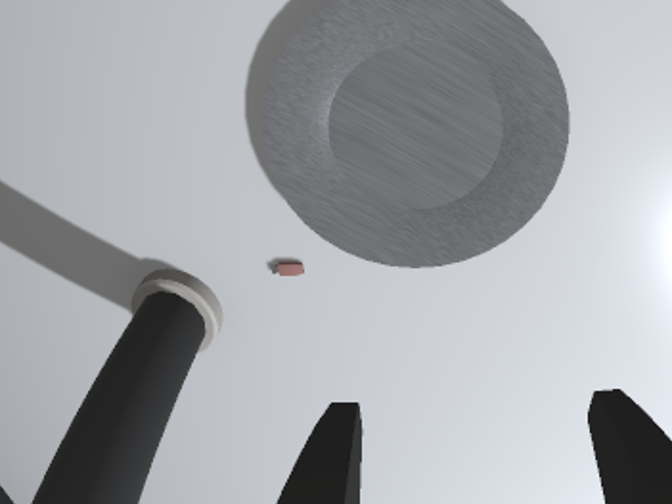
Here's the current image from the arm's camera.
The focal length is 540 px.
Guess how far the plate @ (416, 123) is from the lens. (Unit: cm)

37.8 cm.

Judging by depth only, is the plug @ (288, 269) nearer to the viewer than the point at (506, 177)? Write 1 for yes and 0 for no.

0

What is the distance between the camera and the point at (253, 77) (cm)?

38.1 cm.

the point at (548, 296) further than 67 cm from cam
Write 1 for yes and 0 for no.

0

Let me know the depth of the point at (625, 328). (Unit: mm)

454 mm.

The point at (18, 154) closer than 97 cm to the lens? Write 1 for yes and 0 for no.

1

